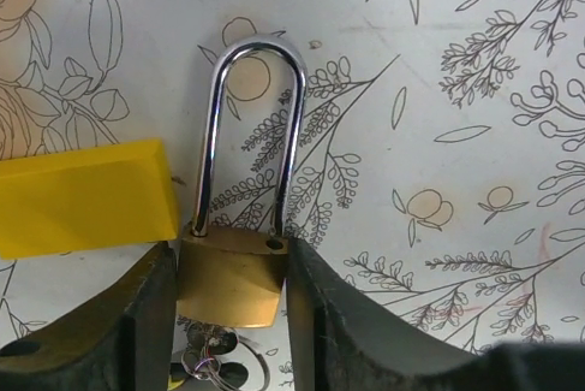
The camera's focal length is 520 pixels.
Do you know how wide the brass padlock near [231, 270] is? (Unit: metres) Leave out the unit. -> 0.024
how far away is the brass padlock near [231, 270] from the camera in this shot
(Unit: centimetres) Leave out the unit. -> 14.0
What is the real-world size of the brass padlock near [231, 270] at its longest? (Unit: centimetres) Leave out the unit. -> 7.9
